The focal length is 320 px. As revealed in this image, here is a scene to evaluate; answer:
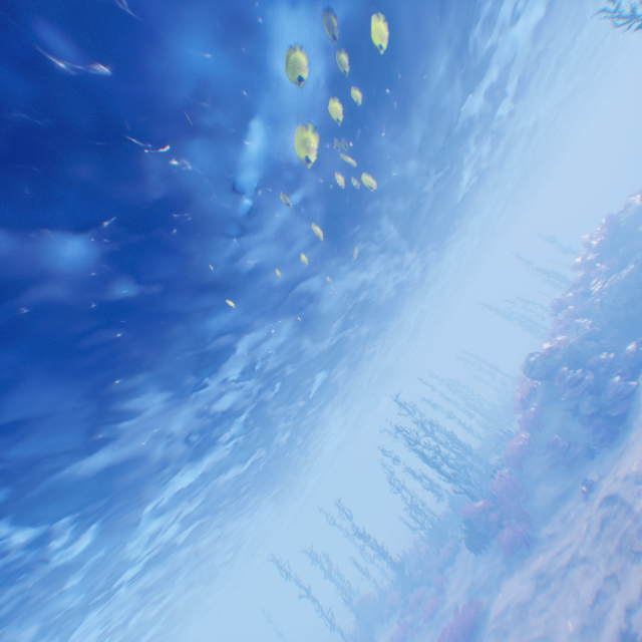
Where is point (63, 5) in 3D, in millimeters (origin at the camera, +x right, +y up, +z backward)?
(-3441, 4219, -4293)

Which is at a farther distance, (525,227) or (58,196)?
(525,227)

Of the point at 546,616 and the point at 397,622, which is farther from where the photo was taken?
the point at 397,622

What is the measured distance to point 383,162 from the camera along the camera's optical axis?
12562 mm

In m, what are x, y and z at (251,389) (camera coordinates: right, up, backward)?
(-3.30, -3.25, -15.20)

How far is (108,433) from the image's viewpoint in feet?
31.5

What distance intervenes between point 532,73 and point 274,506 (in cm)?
4436

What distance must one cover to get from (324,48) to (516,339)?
2949 inches

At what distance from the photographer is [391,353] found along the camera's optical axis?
3822 cm

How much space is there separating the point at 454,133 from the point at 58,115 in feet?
54.9

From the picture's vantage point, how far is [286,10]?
6508mm

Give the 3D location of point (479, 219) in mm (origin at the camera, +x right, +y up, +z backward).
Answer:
(16098, 10309, -32500)

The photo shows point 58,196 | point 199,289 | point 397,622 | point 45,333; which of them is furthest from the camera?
point 397,622

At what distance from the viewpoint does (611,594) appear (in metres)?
7.32

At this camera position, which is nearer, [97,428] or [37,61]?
[37,61]

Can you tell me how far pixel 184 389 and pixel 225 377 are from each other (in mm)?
1876

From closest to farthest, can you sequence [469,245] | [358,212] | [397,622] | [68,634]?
1. [358,212]
2. [68,634]
3. [397,622]
4. [469,245]

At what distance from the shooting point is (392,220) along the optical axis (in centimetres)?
1638

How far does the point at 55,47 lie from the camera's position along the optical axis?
4.45 meters

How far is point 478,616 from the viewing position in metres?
12.8

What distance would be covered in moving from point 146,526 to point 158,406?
337 inches

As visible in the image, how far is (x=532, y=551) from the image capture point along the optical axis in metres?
12.4

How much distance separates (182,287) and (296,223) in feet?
14.0
